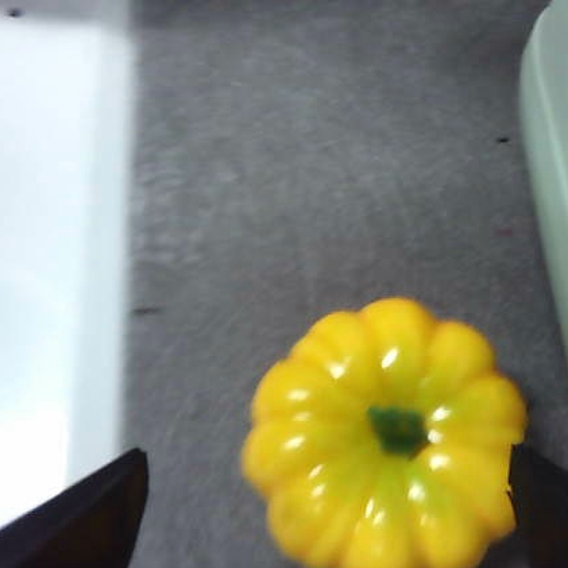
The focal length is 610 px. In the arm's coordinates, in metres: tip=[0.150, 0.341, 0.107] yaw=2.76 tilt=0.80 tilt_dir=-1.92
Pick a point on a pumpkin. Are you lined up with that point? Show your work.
Pumpkin: at (385, 437)
Spot straight below the gripper: (333, 492)
Error right in the image ≈ 0.013 m
Error up in the image ≈ 0.014 m
Image right, in the arm's axes = (cos(yaw), sin(yaw)) = (cos(2.76), sin(2.76)) = (-0.928, 0.372)
Image up, in the arm's axes = (-sin(yaw), cos(yaw)) = (-0.372, -0.928)
Move = error right * image right + error up * image up = 0.013 * (-0.928, 0.372) + 0.014 * (-0.372, -0.928) = (-0.017, -0.008) m
Target = tip + move = (0.150, 0.341) + (-0.017, -0.008) = (0.133, 0.333) m
Length of the move = sqrt((-0.017)^2 + (-0.008)^2) = 0.019 m
Lined up (within 0.02 m)? 0.019 < 0.02, so yes
